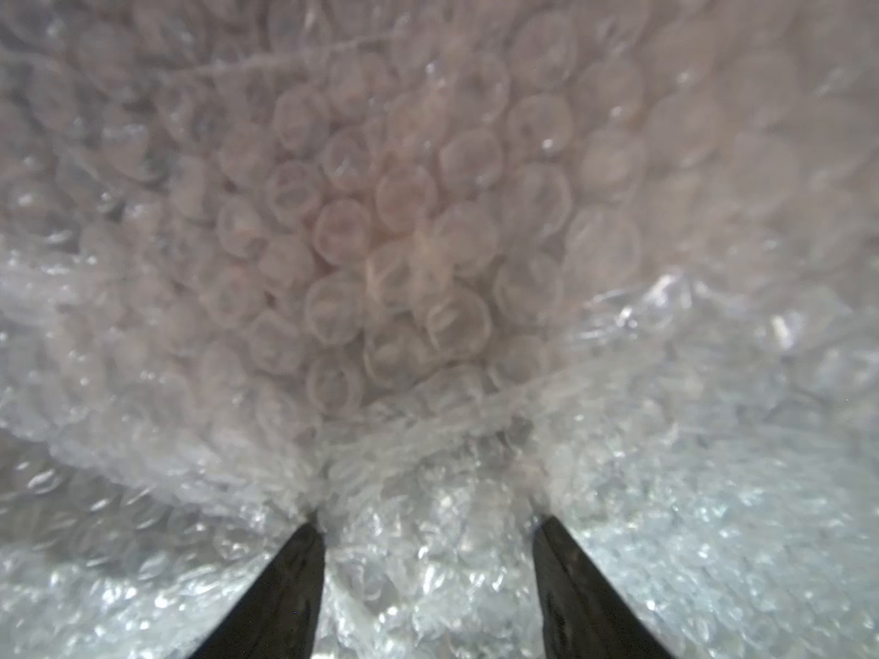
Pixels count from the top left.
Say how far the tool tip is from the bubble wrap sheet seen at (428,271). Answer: The bubble wrap sheet is located 65 mm from the end effector's fingertips.
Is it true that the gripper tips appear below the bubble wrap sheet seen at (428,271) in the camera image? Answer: Yes.
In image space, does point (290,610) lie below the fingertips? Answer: Yes.
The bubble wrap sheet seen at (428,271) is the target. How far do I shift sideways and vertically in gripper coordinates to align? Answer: The sideways and vertical offset from the gripper's axis to the bubble wrap sheet seen at (428,271) is 1 mm left and 65 mm up.
